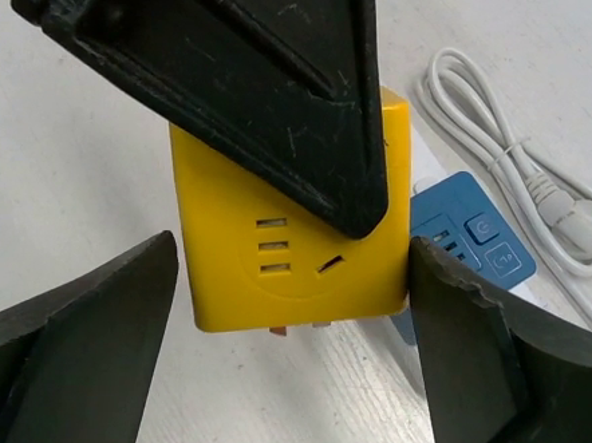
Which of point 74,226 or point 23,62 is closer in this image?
point 74,226

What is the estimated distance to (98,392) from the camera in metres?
0.10

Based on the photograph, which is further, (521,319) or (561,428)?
(521,319)

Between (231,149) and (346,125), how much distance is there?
2.6 cm

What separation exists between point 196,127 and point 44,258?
0.27 metres

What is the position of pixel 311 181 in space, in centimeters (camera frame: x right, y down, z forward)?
(0.4, -0.9, 11.8)

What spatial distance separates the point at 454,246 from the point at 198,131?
16.9 centimetres

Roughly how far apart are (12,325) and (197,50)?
0.06 metres

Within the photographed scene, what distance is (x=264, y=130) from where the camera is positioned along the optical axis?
11.1 cm

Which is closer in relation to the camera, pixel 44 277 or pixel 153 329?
pixel 153 329

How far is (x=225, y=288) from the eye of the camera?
13.7cm

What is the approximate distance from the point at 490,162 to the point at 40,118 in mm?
306

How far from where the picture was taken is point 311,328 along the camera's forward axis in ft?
1.04

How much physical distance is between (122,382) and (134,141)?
0.27m

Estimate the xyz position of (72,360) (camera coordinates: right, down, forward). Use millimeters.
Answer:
(-37, 23, 90)

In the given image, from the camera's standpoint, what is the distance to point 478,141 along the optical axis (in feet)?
1.09

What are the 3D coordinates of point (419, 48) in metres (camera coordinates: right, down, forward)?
(0.093, -0.129, 0.382)

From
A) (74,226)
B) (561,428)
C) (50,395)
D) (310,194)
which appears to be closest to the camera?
(561,428)

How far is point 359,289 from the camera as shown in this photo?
5.51 inches

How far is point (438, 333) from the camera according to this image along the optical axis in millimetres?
116

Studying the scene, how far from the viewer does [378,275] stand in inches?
5.46

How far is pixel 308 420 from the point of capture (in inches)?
11.80

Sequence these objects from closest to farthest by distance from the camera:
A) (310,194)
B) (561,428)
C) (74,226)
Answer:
(561,428), (310,194), (74,226)
